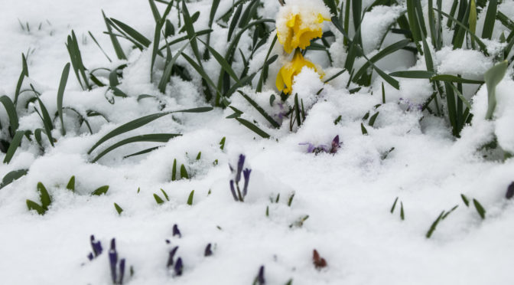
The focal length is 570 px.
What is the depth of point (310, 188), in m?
0.72
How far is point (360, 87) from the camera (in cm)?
89.7
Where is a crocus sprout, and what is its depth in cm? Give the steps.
Position in the image: (238, 178)
Edge pixels: (239, 201), (242, 154)
Span in pixels = sqrt((242 - 239)^2 + (201 - 154)^2) = 47 px
Actual span ≈ 5.4 cm
Distance = focal length * actual span / span in pixels = 570 * 5.4 / 47 = 65.5 cm
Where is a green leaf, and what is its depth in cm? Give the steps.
Position in the image: (142, 122)
Edge pixels: (87, 152), (211, 107)
Span in pixels = sqrt((211 - 87)^2 + (152 - 107)^2) = 132 px
Actual span ≈ 20.0 cm
Distance = focal length * actual span / span in pixels = 570 * 20.0 / 132 = 86.4 cm
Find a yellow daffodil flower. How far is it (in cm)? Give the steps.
Position in the image: (293, 72)
Edge pixels: (277, 87), (307, 60)
Span in pixels = sqrt((307 - 277)^2 + (87 - 60)^2) = 40 px
Actual span ≈ 6.1 cm
Distance = focal length * actual span / span in pixels = 570 * 6.1 / 40 = 86.9 cm
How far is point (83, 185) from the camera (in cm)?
78.6
